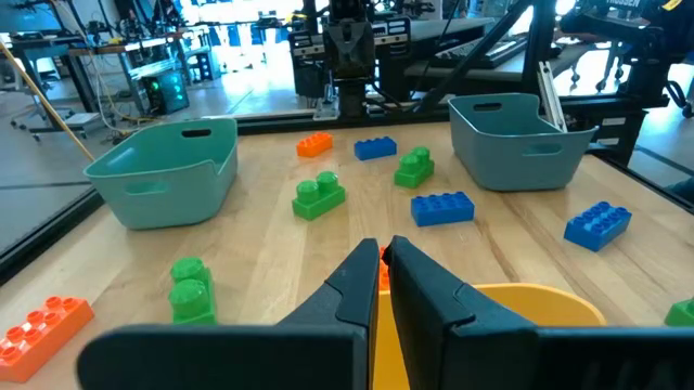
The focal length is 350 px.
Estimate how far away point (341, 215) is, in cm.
42.4
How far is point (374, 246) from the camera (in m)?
0.096
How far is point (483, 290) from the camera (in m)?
0.203
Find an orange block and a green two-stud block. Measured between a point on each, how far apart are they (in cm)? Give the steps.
Orange block: at (33, 341), depth ≈ 25.7 cm
Green two-stud block: at (191, 296), depth ≈ 26.9 cm
Difference in the image plane ≈ 11.6 cm
Depth difference = 26.9 - 25.7 = 1.2 cm
Distance = √(difference in the image plane² + depth difference²) = √(11.6² + 1.2²) = 11.7 cm
